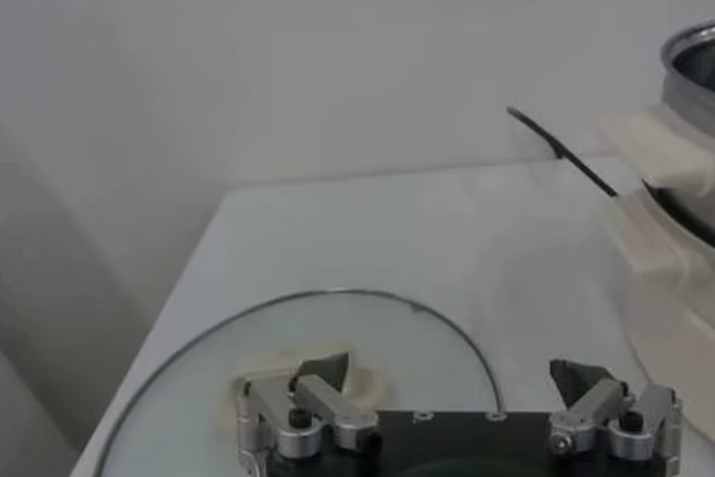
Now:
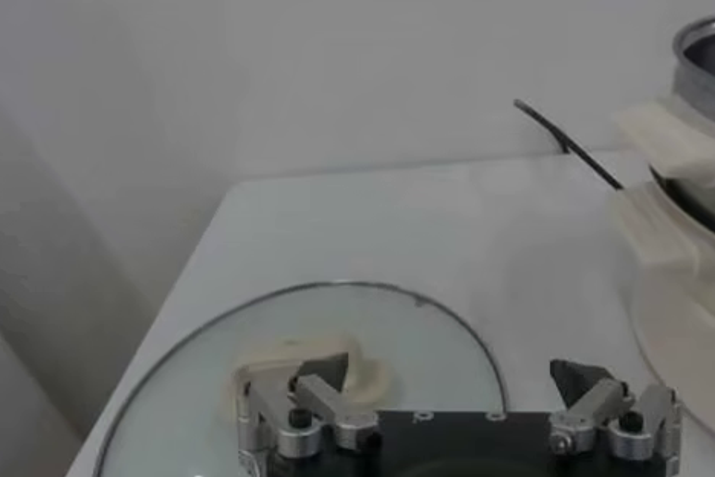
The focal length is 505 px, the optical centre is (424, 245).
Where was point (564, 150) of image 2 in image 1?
[558, 156]
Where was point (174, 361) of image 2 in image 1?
[171, 371]
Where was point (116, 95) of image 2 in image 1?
[112, 105]
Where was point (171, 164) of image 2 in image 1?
[167, 173]
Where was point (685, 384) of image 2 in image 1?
[678, 389]
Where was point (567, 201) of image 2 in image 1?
[561, 207]
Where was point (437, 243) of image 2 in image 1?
[433, 251]
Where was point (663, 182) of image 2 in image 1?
[654, 191]
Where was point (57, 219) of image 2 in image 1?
[53, 229]
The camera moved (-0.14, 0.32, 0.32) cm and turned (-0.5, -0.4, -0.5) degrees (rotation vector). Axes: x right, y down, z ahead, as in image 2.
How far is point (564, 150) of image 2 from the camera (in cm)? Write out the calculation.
Match in image 1: (558, 156)
Lens distortion: small
Without the rotation = (558, 156) rotated by (0.5, 0.4, 0.5) degrees = (563, 152)
Parallax in y = 152 − 150 = 2 px, too small to triangulate
Estimated depth ≈ 68.8 cm
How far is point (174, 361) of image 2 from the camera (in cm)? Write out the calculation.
Match in image 1: (171, 371)
Lens distortion: small
Without the rotation = (171, 371) rotated by (0.5, 0.4, 0.5) degrees = (175, 364)
Parallax in y = 364 − 361 = 3 px, too small to triangulate
Estimated depth ≈ 41.3 cm
